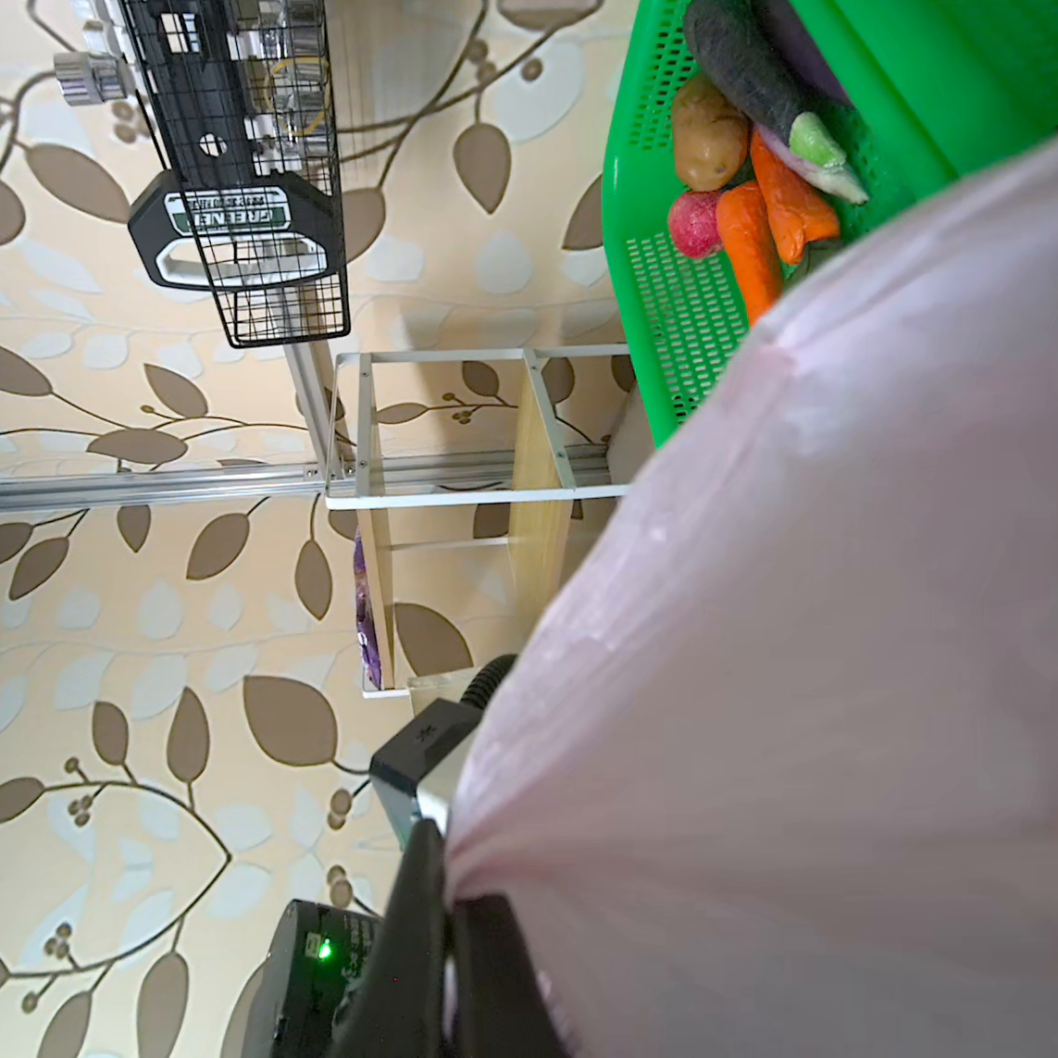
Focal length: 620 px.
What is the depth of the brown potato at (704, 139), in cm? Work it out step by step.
True size ~ 6.6 cm
Endpoints: (672, 106), (736, 172)
Size in the image = sqrt((736 - 672)**2 + (172 - 106)**2) = 92 px
Distance = focal length * true size / size in the image = 620 * 6.6 / 92 = 44.5 cm
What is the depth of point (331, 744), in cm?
80.0
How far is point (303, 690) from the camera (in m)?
0.828
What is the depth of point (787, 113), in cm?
36.3
